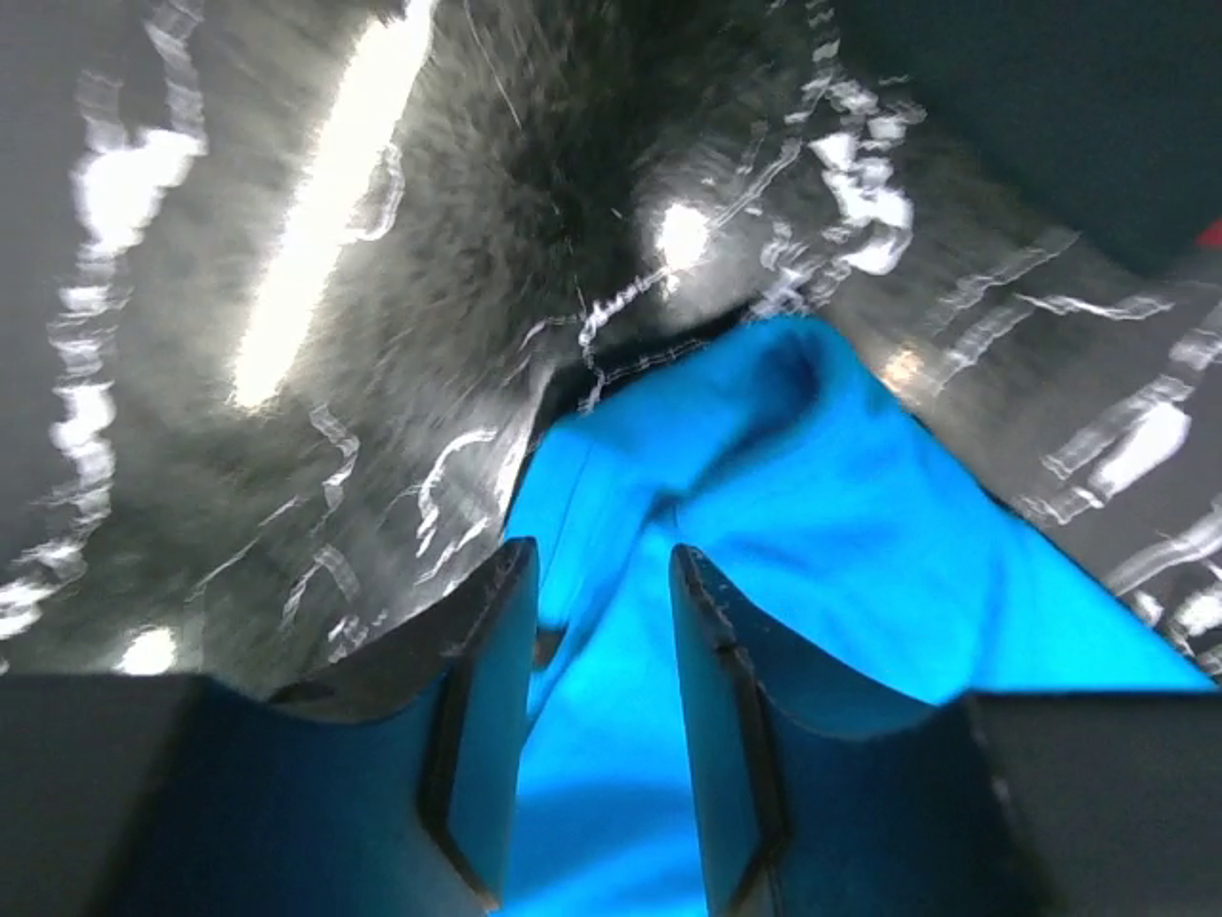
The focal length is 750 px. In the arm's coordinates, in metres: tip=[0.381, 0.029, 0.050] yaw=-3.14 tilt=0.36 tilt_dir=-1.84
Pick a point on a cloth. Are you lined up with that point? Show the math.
Cloth: pixel (760, 453)
Where the gripper would land: (594, 488)
Error right in the image ≈ 0.037 m
Error up in the image ≈ 0.011 m
Image right, in the arm's axes = (cos(yaw), sin(yaw)) = (cos(-3.14), sin(-3.14)) = (-1.000, -0.002)
Image up, in the arm's axes = (-sin(yaw), cos(yaw)) = (0.002, -1.000)
Move = error right × image right + error up × image up = 0.037 × (-1.000, -0.002) + 0.011 × (0.002, -1.000) = (-0.037, -0.011) m
New position = tip + move = (0.381, 0.029) + (-0.037, -0.011) = (0.344, 0.018) m
Distance to move = √((-0.037)² + (-0.011)²) = 0.039 m
Lined up (within 0.02 m)? 0.039 ≥ 0.02, so no
